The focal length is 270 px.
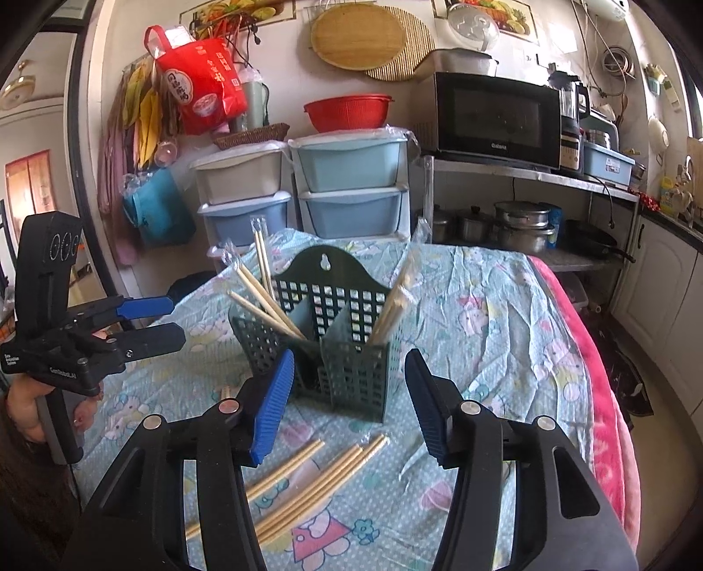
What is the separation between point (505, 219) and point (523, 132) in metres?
0.345

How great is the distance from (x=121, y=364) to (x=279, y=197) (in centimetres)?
76.5

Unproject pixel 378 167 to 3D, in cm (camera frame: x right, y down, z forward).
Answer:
(8.5, -35.1, 72.3)

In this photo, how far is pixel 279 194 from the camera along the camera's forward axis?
0.802m

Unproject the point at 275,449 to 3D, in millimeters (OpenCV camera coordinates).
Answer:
(-77, 168, 240)

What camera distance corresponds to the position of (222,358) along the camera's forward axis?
14.39 inches

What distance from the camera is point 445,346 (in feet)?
1.165

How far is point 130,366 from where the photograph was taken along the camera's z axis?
0.340 meters

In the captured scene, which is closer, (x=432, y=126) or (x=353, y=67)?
(x=432, y=126)

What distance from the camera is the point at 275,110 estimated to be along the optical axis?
0.907 meters

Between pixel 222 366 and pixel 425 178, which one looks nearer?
pixel 222 366

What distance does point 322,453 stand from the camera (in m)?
0.235

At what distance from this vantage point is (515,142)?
57.9 centimetres

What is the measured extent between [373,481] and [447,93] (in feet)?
2.842

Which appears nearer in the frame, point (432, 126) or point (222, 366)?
point (222, 366)

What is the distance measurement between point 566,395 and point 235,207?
919mm

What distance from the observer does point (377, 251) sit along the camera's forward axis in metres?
0.652

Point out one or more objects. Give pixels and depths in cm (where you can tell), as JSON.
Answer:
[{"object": "pink blanket", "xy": [602, 395]}, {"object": "loose chopsticks", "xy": [325, 483], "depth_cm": 20.3}, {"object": "basket", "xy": [325, 285], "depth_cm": 29.6}, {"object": "microwave", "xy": [492, 118], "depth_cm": 57.3}]
